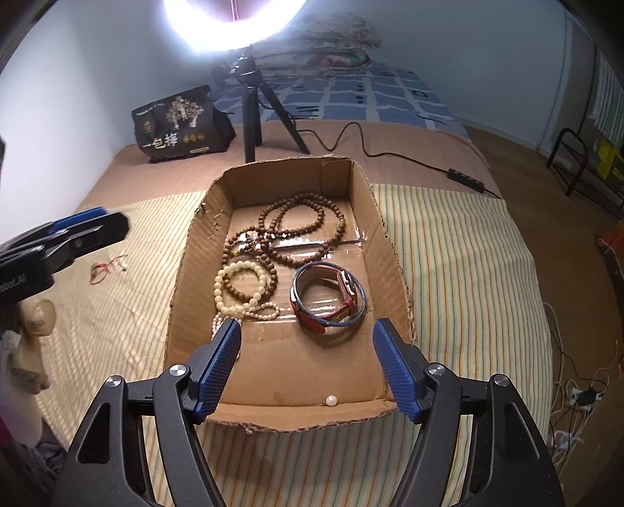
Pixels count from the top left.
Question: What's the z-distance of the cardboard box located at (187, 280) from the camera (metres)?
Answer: ~0.193 m

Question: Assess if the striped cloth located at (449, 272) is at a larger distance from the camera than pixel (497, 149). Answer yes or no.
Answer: no

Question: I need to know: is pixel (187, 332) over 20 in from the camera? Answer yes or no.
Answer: no

